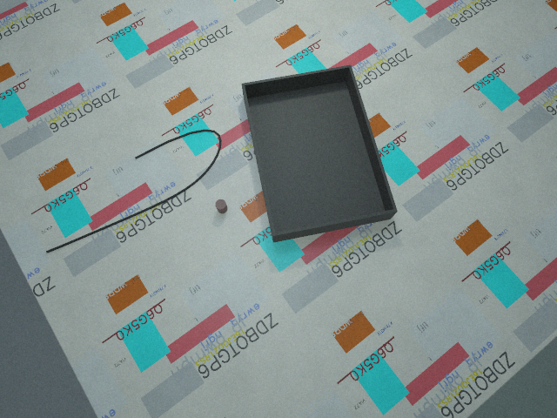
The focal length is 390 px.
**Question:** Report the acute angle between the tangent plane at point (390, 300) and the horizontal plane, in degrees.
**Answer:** 0

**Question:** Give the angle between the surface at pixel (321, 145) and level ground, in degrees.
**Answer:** 0

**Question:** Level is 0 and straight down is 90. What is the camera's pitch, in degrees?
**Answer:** 71

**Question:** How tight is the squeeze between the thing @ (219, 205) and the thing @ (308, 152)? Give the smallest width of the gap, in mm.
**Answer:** 68

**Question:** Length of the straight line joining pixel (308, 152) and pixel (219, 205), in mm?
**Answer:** 197

